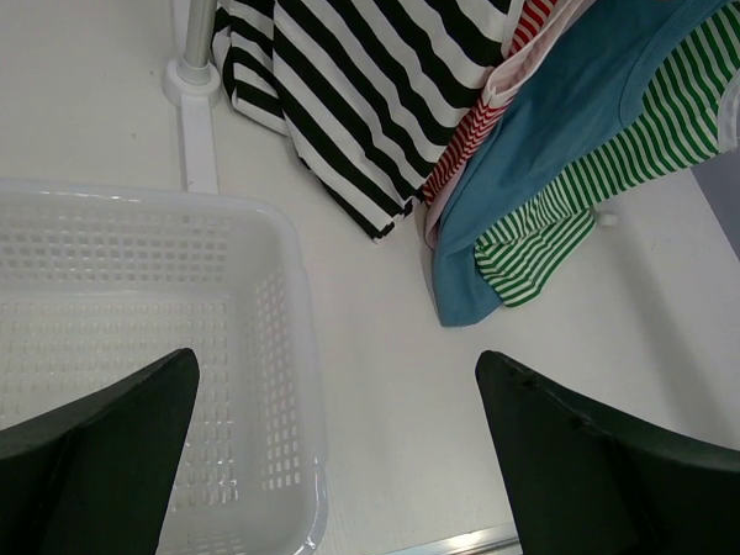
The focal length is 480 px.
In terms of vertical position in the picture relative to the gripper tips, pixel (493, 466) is further down.
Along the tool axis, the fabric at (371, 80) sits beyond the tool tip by 39 centimetres.
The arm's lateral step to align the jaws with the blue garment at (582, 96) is 23 centimetres to the right.
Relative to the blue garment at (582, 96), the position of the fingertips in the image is lower.
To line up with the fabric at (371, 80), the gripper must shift right.
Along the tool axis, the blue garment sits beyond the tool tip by 36 centimetres.
